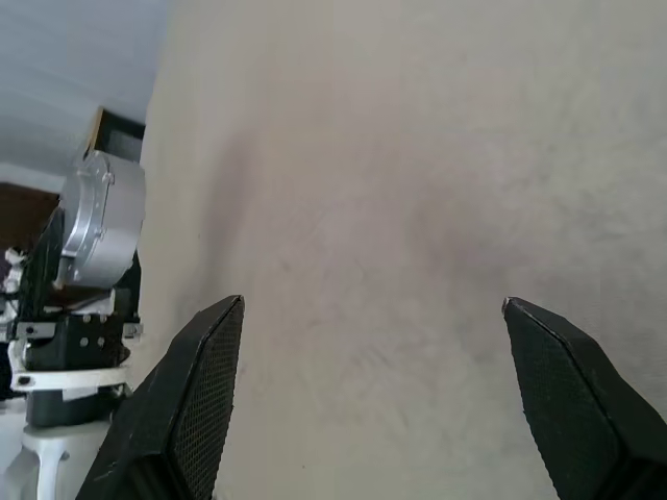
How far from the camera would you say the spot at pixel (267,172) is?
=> 27.8 cm, roughly.
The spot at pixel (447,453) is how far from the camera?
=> The camera is 12.9 cm from the spot at pixel (447,453).
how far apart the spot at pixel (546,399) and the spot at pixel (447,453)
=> ~6.0 cm
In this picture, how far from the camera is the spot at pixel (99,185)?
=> 22.7 cm.
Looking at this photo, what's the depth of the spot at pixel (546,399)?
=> The camera is 8.1 cm from the spot at pixel (546,399).
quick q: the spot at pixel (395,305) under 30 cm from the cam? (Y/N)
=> Y.
